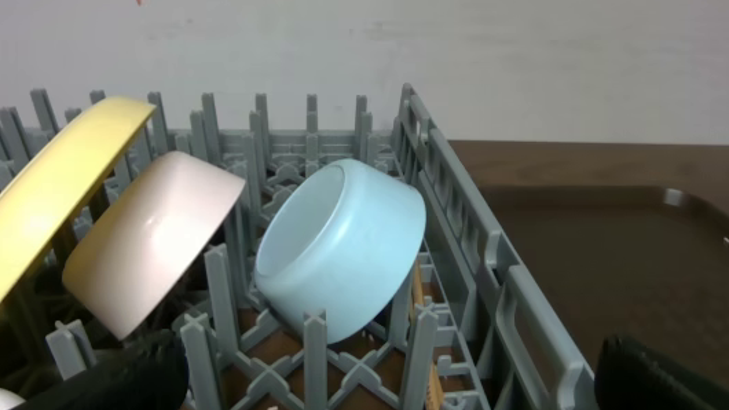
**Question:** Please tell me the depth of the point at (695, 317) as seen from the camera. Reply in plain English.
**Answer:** Along the camera's viewing axis, the point at (695, 317) is 34.0 centimeters out.

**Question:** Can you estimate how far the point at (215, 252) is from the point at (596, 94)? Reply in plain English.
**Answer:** The segment joining the point at (596, 94) and the point at (215, 252) has a length of 57.3 centimeters.

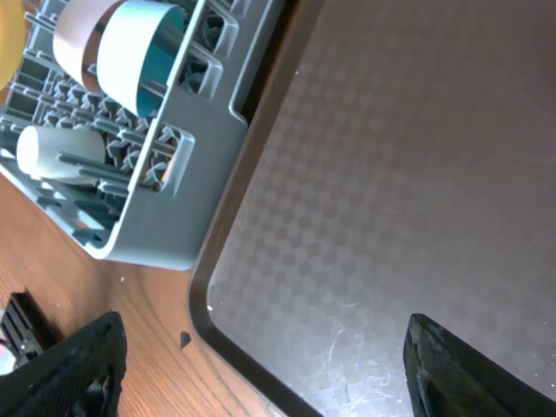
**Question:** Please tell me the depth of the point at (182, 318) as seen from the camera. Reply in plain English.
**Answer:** Along the camera's viewing axis, the point at (182, 318) is 40.3 centimeters out.

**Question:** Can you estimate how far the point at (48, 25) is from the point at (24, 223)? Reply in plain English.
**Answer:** The segment joining the point at (24, 223) and the point at (48, 25) has a length of 33.4 centimeters.

